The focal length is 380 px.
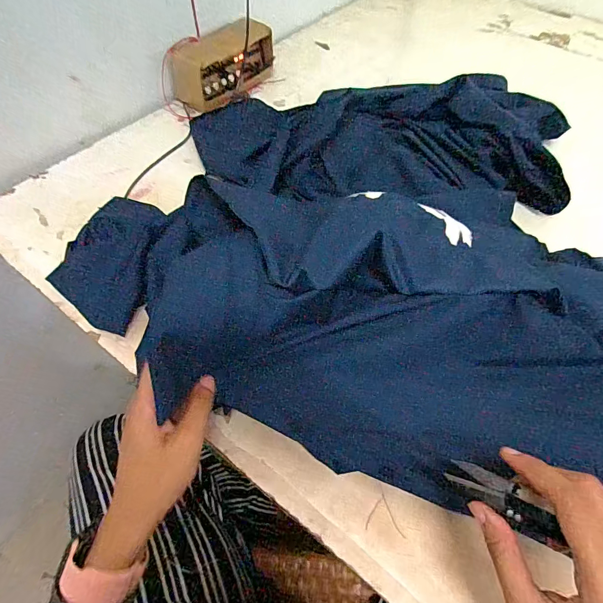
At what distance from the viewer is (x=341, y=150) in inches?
20.37

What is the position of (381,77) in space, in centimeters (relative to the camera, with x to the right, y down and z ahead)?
(15.3, -42.9, 72.2)

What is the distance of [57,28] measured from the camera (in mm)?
470

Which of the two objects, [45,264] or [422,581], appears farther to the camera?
[45,264]

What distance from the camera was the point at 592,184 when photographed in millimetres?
574

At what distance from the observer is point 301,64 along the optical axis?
72.8cm

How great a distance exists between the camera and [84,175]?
540 mm

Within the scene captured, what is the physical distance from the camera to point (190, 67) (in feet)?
2.045

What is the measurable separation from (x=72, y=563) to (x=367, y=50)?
36.32 inches

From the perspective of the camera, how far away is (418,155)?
0.512m

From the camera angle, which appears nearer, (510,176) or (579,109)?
(510,176)

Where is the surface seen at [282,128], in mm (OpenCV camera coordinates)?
(-28, -255, 557)

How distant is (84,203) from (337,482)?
18.76 inches

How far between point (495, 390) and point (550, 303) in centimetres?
9.5

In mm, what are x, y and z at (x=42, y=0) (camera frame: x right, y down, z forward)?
(-303, -352, 442)

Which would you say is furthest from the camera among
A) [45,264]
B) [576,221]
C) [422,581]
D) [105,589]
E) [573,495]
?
[576,221]

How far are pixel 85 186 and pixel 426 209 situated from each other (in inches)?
18.00

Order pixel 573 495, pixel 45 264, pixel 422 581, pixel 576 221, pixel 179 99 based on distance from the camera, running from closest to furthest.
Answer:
1. pixel 573 495
2. pixel 422 581
3. pixel 45 264
4. pixel 576 221
5. pixel 179 99

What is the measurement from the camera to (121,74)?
56.8cm

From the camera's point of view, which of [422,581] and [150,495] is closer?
[150,495]

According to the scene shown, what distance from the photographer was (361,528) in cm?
31.8

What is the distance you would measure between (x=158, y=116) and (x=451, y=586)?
721mm

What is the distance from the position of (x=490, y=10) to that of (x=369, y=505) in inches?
42.40
